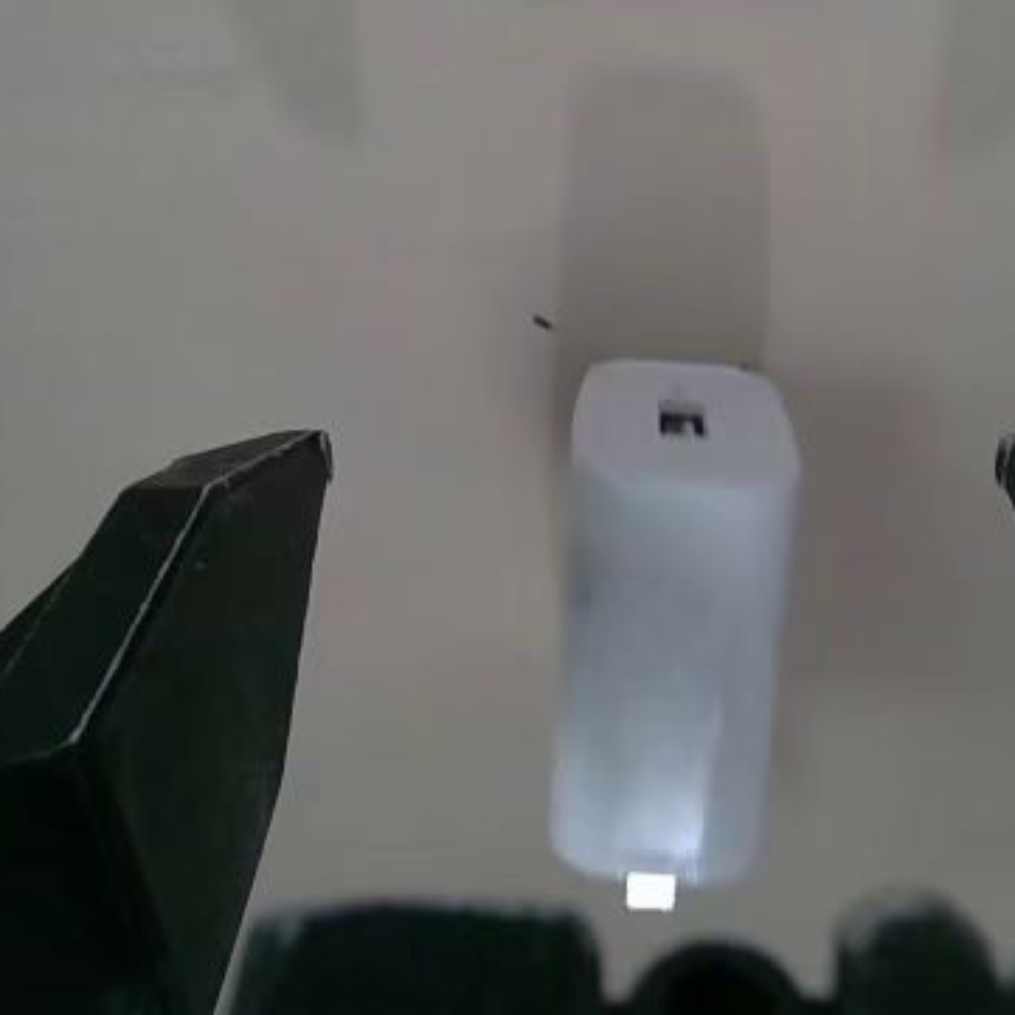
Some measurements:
Please work out how wide the small white rounded charger near (676, 622) is. 23 mm
Check the length of the small white rounded charger near (676, 622). 57 mm
